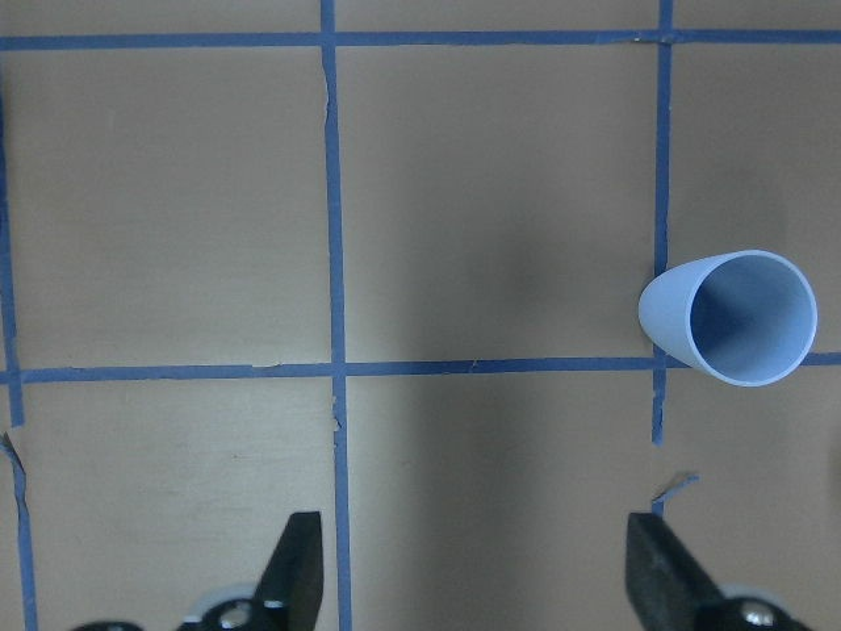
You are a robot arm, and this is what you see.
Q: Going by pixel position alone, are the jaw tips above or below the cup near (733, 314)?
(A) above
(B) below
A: B
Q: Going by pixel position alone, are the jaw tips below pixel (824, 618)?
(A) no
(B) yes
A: A
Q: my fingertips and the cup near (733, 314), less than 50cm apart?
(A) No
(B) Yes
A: B
